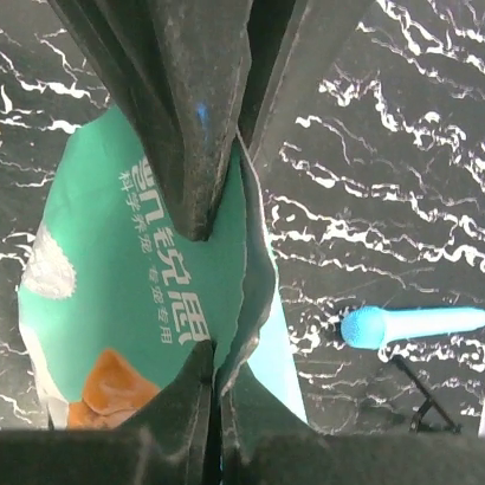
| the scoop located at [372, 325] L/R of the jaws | Right. |
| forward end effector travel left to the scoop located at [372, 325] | 224 mm. |
